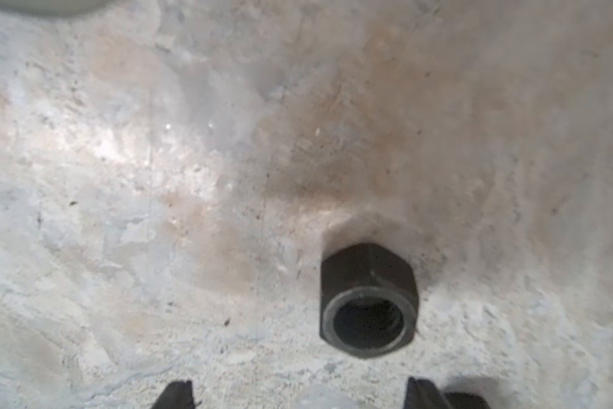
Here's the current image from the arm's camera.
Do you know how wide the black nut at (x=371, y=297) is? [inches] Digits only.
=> 0.8
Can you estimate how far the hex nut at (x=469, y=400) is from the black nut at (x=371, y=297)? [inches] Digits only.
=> 2.0
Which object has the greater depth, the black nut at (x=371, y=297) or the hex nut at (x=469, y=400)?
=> hex nut
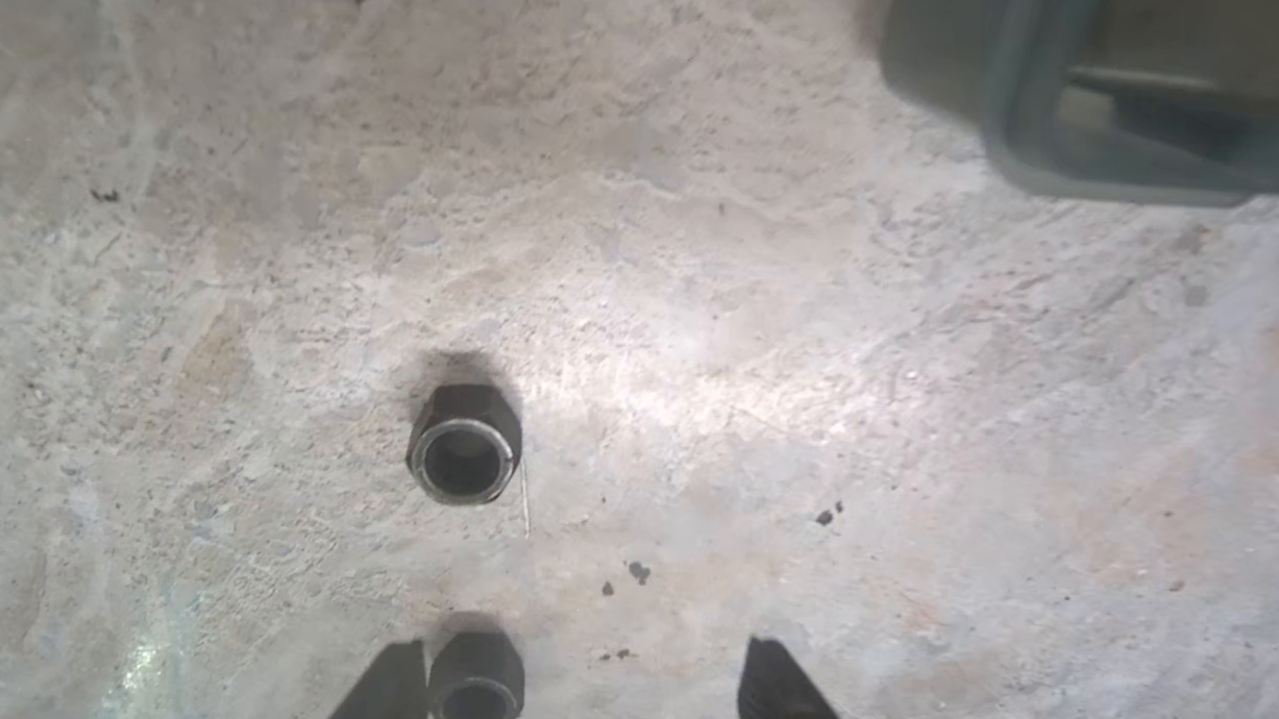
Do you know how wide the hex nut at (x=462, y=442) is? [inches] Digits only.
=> 0.8
